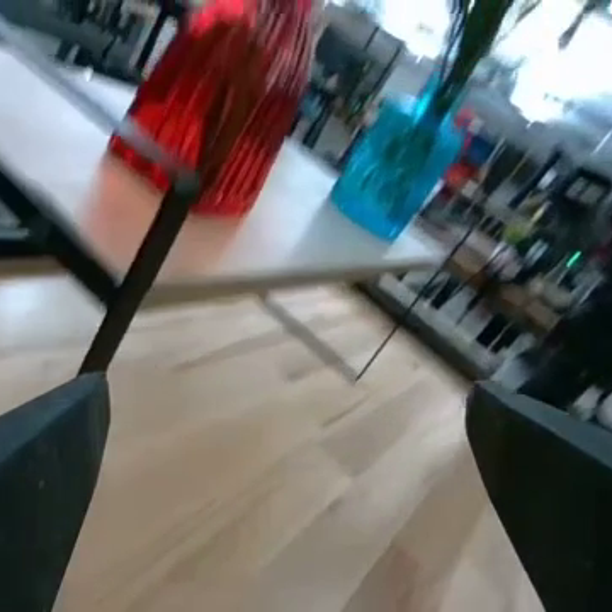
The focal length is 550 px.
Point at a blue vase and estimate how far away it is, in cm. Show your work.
Location: (407, 150)
Opposite edges: (363, 136), (438, 184)
Size in the image = sqrt((438 - 363)**2 + (184 - 136)**2) = 89 px
Physical size ~ 6.6 cm
Depth = focal length * physical size / size in the image = 550 * 6.6 / 89 = 40.8 cm
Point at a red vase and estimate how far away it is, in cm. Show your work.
Location: (215, 107)
Opposite edges: (158, 62), (289, 123)
Size in the image = sqrt((289 - 158)**2 + (123 - 62)**2) = 145 px
Physical size ~ 5.9 cm
Depth = focal length * physical size / size in the image = 550 * 5.9 / 145 = 22.4 cm
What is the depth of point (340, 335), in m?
0.619
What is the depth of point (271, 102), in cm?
22.2
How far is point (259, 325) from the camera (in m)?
0.534
